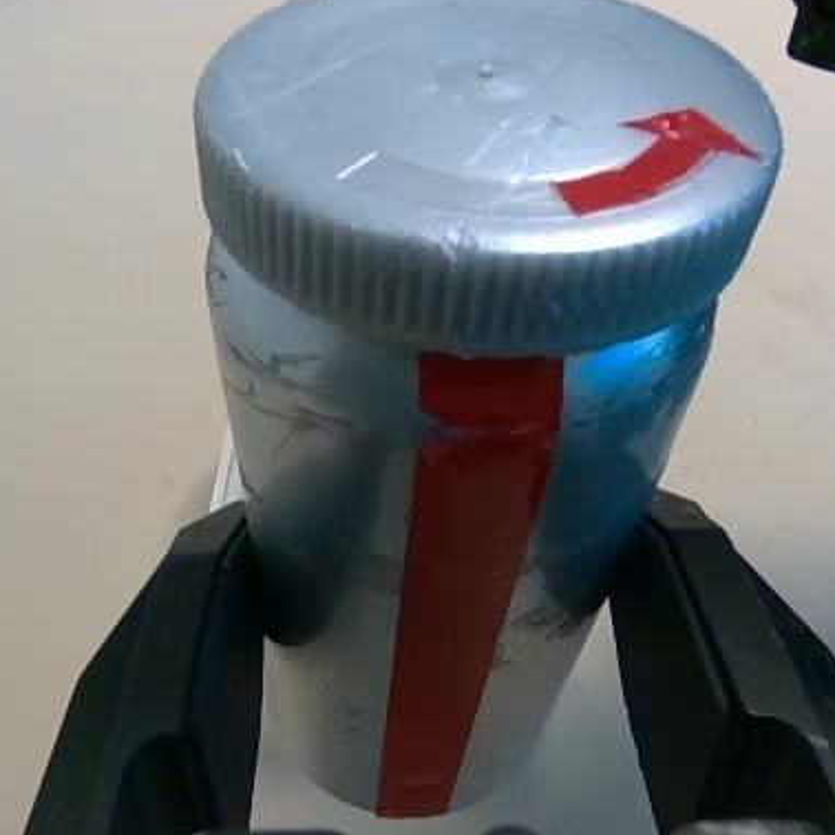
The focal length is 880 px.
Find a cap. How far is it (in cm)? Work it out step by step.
Location: (469, 164)
Edges: (199, 165), (776, 165)
Span in the image = 776 - 199 = 577 px
True span ≈ 4.7 cm
Distance = focal length · true span / span in the image = 880 · 4.7 / 577 = 7.2 cm
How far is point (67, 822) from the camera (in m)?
0.072
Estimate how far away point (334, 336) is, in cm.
7.2
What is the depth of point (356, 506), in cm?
8.5
